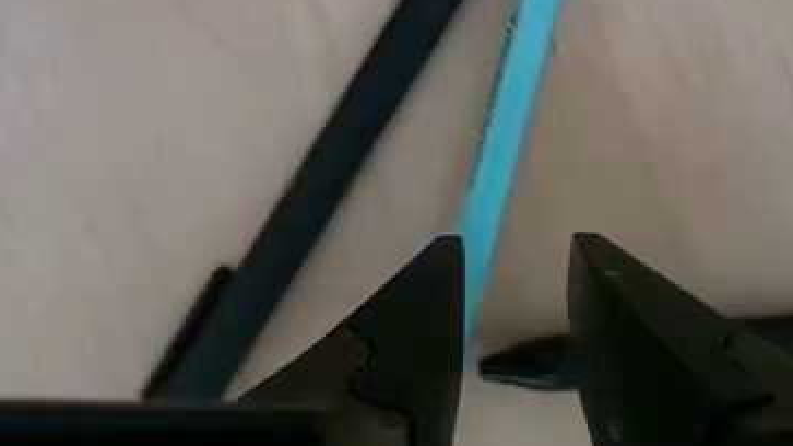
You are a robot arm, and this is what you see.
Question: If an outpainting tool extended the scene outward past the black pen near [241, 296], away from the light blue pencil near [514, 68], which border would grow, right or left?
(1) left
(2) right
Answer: 1

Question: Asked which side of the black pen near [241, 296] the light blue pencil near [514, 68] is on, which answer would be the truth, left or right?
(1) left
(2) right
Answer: 2

